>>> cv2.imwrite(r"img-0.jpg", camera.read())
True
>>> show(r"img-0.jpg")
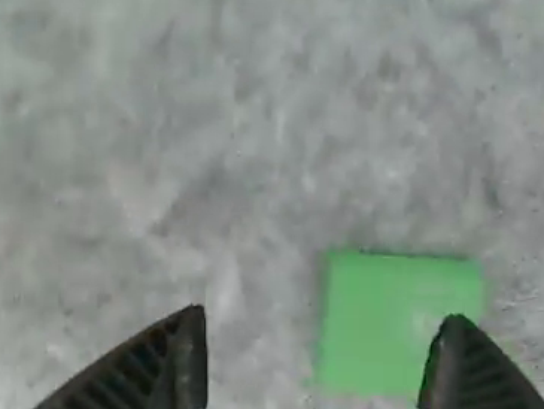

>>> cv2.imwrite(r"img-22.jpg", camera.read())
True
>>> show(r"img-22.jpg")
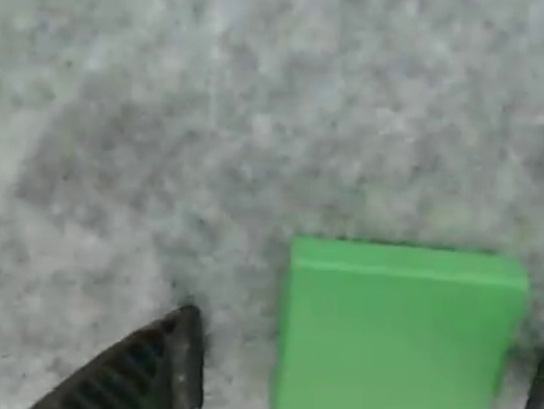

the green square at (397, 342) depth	10.7 cm
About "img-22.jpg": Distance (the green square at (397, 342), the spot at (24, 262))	6.1 cm
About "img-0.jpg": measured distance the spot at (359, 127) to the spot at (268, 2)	3.4 cm
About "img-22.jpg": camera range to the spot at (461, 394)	11.1 cm
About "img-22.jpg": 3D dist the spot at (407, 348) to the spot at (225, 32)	5.6 cm
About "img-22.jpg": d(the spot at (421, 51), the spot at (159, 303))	5.6 cm
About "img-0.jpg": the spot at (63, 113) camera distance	15.3 cm
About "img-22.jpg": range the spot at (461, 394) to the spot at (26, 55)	8.4 cm
